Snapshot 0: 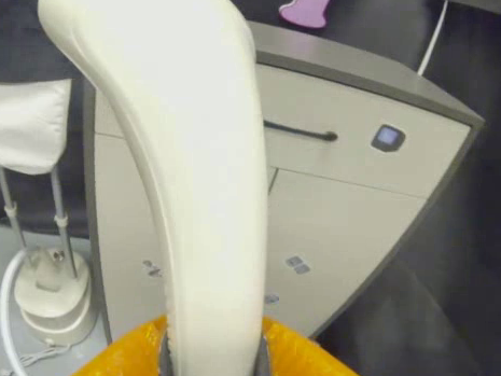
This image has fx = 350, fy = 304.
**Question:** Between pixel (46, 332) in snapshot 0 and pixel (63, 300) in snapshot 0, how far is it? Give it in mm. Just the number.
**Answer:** 133

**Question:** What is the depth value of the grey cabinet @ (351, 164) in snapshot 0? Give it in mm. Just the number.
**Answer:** 461

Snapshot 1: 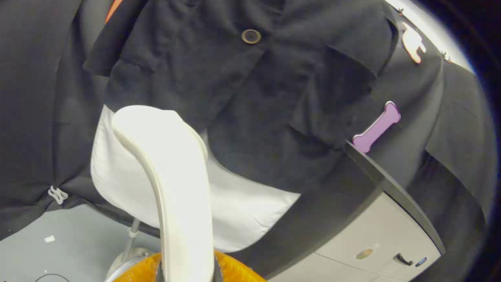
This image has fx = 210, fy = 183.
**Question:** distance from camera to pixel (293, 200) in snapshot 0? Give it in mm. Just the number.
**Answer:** 505

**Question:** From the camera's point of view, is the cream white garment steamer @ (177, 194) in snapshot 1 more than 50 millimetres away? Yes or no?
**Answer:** yes

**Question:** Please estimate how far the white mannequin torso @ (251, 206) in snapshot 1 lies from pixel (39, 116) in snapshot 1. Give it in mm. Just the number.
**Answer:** 930

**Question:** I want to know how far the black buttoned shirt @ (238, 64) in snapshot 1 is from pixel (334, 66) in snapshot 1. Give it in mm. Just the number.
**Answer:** 122

